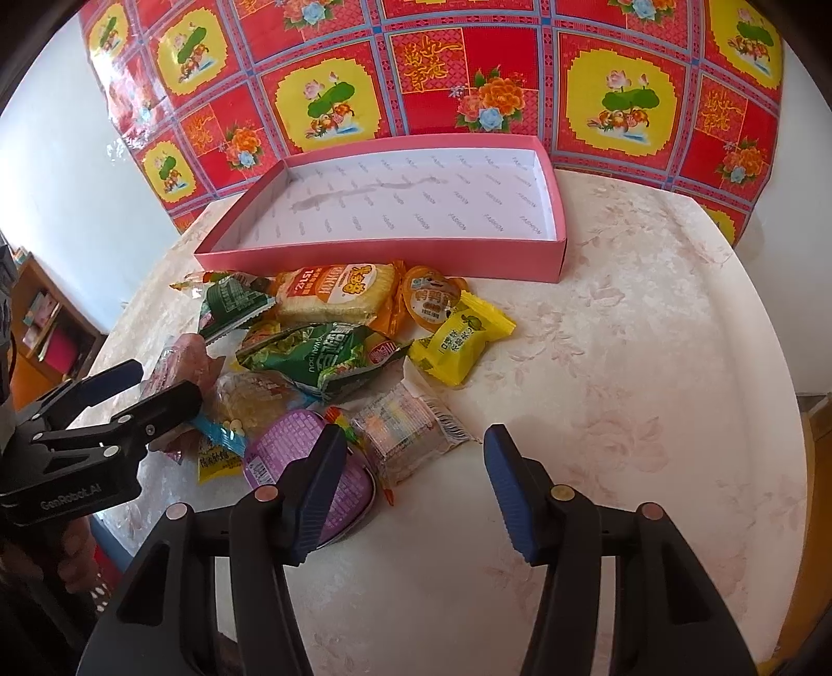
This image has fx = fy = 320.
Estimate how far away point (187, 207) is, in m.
0.382
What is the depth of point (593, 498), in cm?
10.9
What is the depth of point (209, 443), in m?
0.131
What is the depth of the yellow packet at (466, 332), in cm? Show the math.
Physical size ≈ 4.5 cm
Endpoints: (429, 373), (492, 305)
Size in pixels = √((492 − 429)² + (373 − 305)²) = 93 px
Distance = focal length × physical size / size in pixels = 320 × 4.5 / 93 = 15.5 cm
